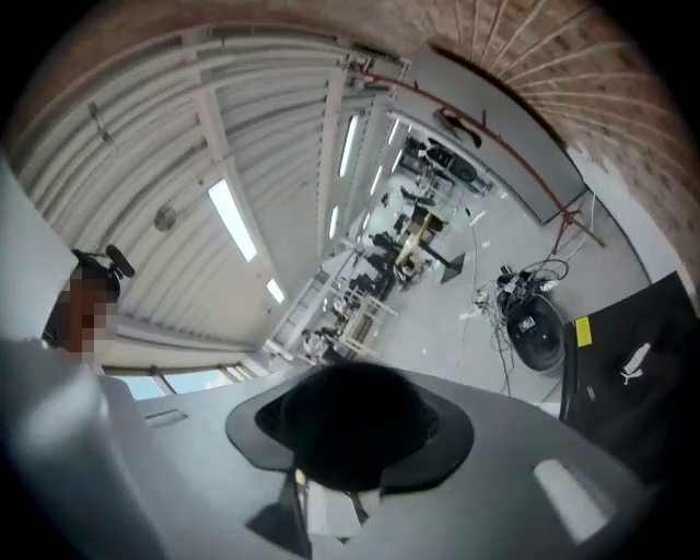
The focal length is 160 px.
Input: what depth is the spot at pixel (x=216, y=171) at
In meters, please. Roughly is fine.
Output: 1.2
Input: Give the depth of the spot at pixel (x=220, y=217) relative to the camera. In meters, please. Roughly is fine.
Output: 1.3
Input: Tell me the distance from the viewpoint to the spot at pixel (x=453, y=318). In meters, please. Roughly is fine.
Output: 1.6
